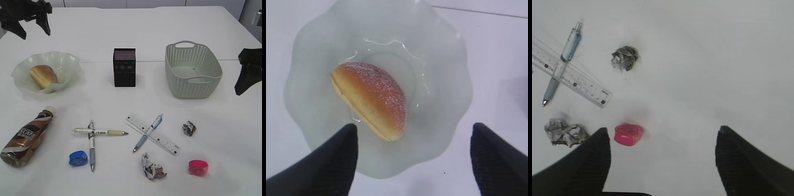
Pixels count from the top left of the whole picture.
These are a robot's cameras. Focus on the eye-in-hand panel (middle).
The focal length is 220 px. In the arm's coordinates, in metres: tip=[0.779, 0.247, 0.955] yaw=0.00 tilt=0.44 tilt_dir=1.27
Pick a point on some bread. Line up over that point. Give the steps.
Bread: pixel (371, 99)
Where the gripper would land: (396, 114)
Gap right in the picture ≈ -0.028 m
Gap up in the picture ≈ 0.017 m
Picture right, in the arm's axes = (cos(yaw), sin(yaw)) = (cos(0.00), sin(0.00)) = (1.000, 0.000)
Picture up, in the arm's axes = (-sin(yaw), cos(yaw)) = (0.000, 1.000)
Move = gap right · picture right + gap up · picture up = -0.028 · (1.000, 0.000) + 0.017 · (0.000, 1.000) = (-0.028, 0.017) m
Target = tip + move = (0.779, 0.247) + (-0.028, 0.017) = (0.751, 0.264) m
Distance to move = √((-0.028)² + 0.017²) = 0.033 m
Lined up already (within 0.02 m)? 0.033 ≥ 0.02, so no
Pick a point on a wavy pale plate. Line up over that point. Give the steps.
Wavy pale plate: pixel (442, 92)
Where the gripper would land: (396, 114)
Gap right in the picture ≈ 0.066 m
Gap up in the picture ≈ 0.024 m
Picture right, in the arm's axes = (cos(yaw), sin(yaw)) = (cos(0.00), sin(0.00)) = (1.000, 0.000)
Picture up, in the arm's axes = (-sin(yaw), cos(yaw)) = (0.000, 1.000)
Move = gap right · picture right + gap up · picture up = 0.066 · (1.000, 0.000) + 0.024 · (0.000, 1.000) = (0.066, 0.024) m
Target = tip + move = (0.779, 0.247) + (0.066, 0.024) = (0.845, 0.271) m
Distance to move = √(0.066² + 0.024²) = 0.070 m
Lined up already (within 0.02 m)? 0.070 ≥ 0.02, so no
